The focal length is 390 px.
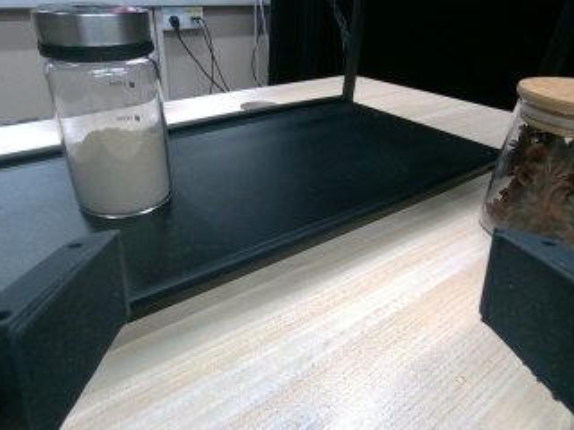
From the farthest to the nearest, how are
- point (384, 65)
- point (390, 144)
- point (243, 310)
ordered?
point (384, 65)
point (390, 144)
point (243, 310)

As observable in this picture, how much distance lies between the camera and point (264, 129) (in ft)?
1.245

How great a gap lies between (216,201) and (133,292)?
0.094 metres

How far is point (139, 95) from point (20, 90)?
1.505 meters

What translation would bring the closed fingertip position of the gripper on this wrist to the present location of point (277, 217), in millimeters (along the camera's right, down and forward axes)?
(-12, -5, 130)

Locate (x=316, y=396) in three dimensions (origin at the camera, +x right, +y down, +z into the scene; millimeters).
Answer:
(11, 66, 142)

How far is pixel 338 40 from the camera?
1.429m

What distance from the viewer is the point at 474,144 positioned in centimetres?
37.3

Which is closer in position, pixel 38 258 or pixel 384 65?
pixel 38 258

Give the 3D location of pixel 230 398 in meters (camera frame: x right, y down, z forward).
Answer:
(-0.020, 0.066, 0.139)

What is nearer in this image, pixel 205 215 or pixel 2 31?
pixel 205 215

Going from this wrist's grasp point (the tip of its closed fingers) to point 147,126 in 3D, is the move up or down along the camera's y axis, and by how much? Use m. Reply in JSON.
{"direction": "up", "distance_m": 0.058}

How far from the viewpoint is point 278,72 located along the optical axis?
4.800 ft

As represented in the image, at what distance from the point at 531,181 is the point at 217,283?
182 millimetres

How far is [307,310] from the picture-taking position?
180 millimetres

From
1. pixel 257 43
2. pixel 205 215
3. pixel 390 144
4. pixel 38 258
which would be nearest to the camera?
pixel 38 258

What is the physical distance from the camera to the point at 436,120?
1.575 feet

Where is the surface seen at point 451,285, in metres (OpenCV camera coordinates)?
(0.084, 0.037, 0.204)

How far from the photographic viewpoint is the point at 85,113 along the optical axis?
0.663 feet

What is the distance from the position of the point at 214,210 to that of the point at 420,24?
998 millimetres

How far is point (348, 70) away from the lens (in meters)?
0.440

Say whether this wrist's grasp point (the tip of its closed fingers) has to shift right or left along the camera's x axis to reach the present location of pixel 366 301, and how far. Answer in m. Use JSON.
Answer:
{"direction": "right", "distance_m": 0.032}

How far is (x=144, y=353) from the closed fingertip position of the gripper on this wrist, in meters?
0.088

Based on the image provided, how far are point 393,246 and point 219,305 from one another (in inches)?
4.36

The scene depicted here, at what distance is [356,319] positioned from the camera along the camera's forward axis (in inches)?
7.01

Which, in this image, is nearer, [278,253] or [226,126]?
[278,253]
